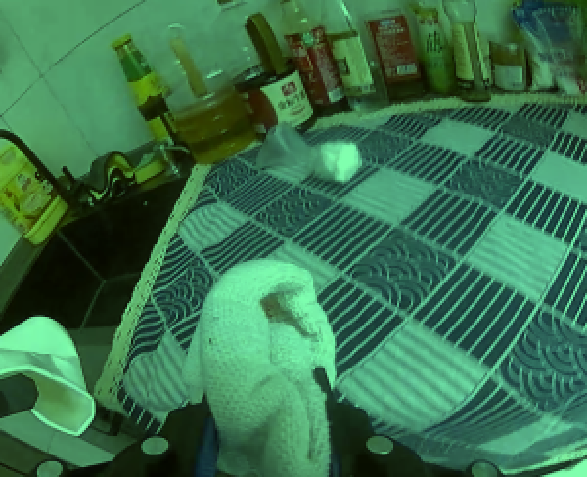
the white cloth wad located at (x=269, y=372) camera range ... 3.4 inches
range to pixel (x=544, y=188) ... 11.8 inches
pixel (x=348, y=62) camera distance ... 18.6 inches
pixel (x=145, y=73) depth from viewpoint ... 20.9 inches
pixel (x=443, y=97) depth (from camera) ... 19.8 inches
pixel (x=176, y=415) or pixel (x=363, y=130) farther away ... pixel (x=363, y=130)
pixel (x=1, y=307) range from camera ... 20.6 inches
